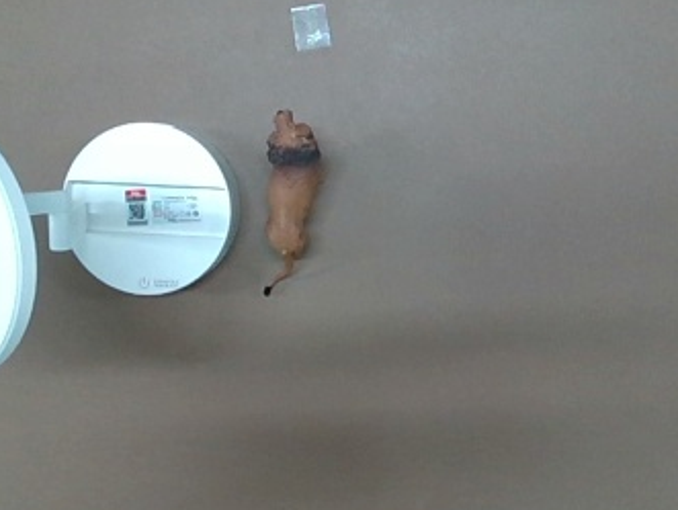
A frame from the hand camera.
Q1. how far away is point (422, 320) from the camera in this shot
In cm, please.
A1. About 57.0 centimetres.

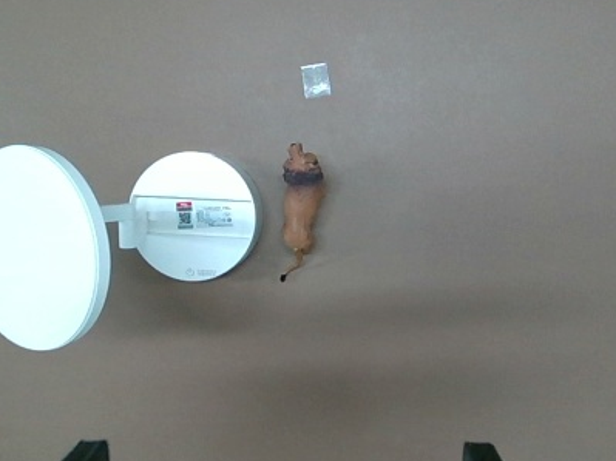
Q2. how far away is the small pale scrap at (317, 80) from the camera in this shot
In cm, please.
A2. About 55.4 centimetres.

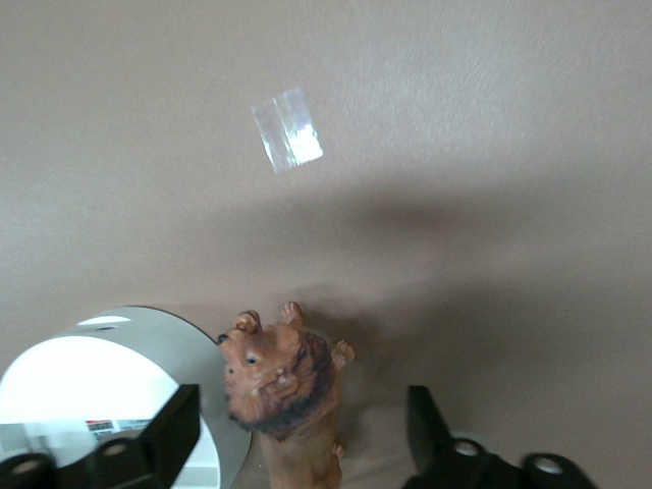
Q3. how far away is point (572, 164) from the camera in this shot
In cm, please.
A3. About 15.1 centimetres.

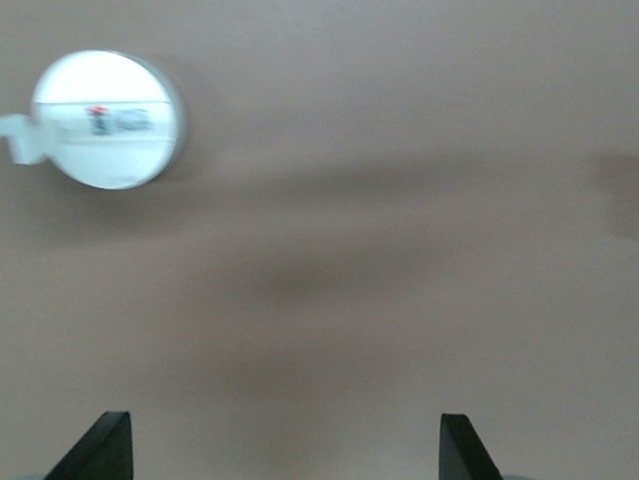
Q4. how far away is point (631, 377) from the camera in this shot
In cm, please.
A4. About 56.5 centimetres.

